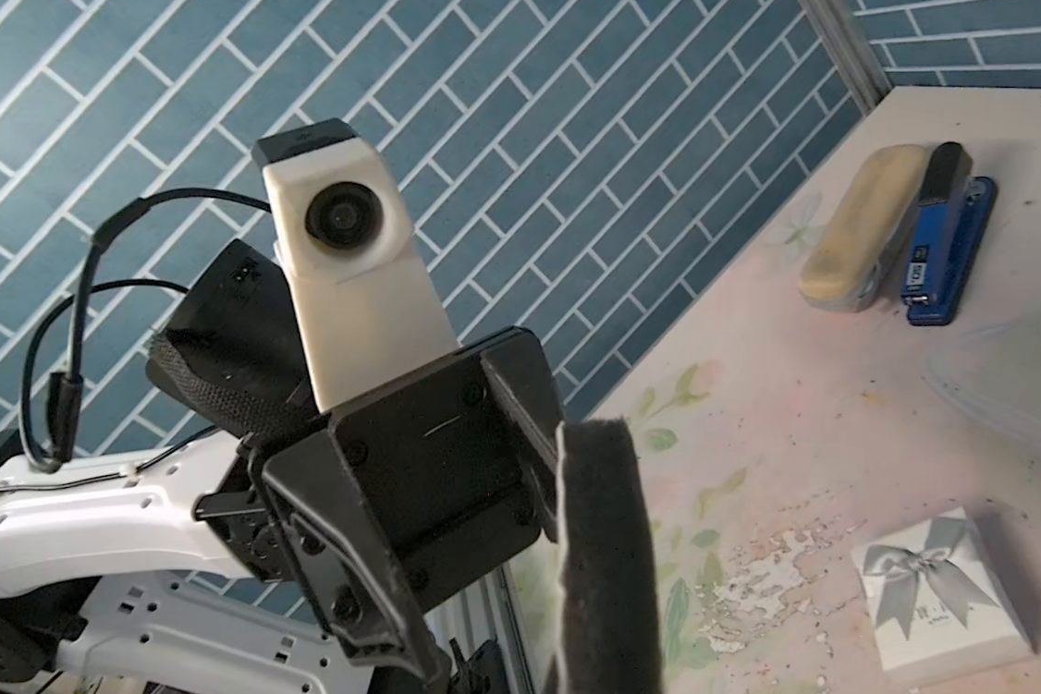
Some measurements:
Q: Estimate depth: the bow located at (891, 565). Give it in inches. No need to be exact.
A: 15
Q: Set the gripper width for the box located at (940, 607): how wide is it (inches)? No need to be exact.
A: 3
